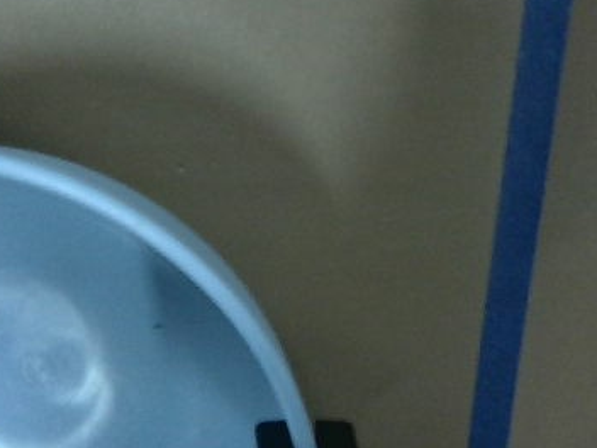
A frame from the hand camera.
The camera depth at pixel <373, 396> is 197 millimeters.
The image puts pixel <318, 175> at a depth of 178 millimeters.
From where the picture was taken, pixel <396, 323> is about 190 millimeters away.
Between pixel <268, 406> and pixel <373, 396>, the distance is 41 millimeters.
